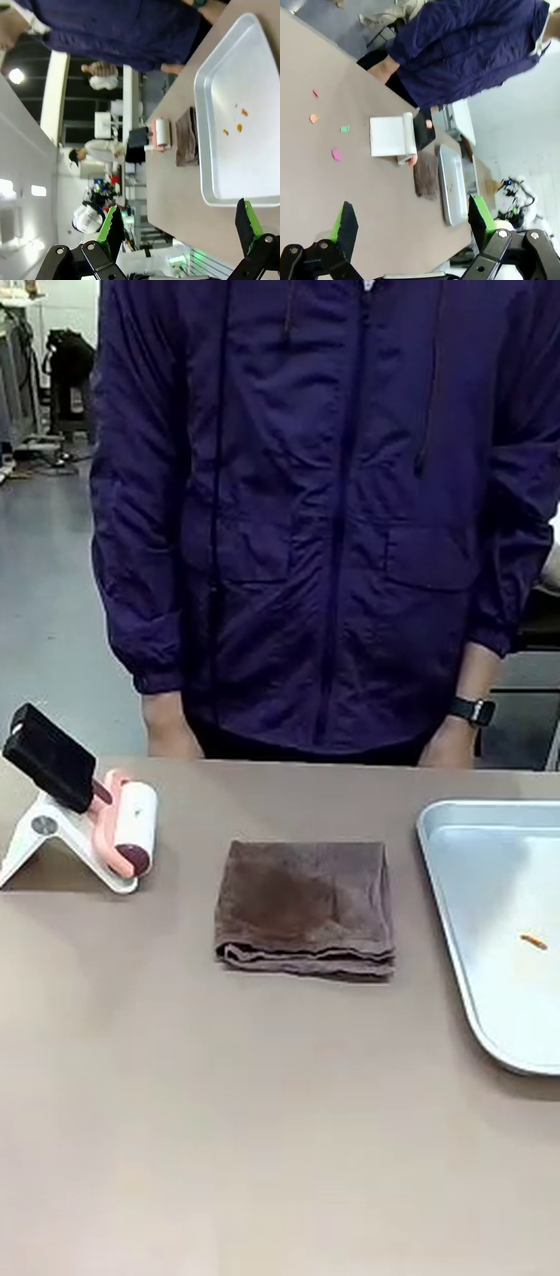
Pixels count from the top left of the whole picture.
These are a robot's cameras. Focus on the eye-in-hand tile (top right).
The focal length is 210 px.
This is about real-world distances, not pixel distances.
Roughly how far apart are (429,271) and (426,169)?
1.165 ft

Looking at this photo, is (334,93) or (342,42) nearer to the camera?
(334,93)

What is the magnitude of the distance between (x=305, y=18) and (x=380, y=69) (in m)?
1.17

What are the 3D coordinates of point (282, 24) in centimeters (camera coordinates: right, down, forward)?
(-27.9, -24.2, 32.3)

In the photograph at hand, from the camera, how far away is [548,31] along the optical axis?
0.65m

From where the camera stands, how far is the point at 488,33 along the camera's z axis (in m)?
0.65

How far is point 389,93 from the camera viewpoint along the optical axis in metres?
0.66

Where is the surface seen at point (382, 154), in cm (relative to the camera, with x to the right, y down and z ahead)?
(-9.2, 3.5, 50.9)

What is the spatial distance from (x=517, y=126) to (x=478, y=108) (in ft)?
3.05

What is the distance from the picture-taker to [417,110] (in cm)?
84.9

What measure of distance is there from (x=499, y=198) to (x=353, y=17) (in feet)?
11.19

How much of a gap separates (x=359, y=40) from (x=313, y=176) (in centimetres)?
207.7

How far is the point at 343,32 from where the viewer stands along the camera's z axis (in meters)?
1.75

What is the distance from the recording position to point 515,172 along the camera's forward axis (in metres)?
3.56

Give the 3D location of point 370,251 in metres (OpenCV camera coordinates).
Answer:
(-0.108, 0.243, 0.406)

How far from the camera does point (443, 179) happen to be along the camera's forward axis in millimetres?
859

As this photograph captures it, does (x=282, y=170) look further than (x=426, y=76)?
No

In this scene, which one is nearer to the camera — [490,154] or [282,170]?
[282,170]

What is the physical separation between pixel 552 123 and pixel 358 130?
3869 millimetres

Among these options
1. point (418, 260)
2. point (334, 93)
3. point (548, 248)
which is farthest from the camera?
point (418, 260)

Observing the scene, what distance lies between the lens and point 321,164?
0.36 metres

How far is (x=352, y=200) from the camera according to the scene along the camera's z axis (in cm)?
40.8

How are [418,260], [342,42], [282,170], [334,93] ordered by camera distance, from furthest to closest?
1. [342,42]
2. [418,260]
3. [334,93]
4. [282,170]
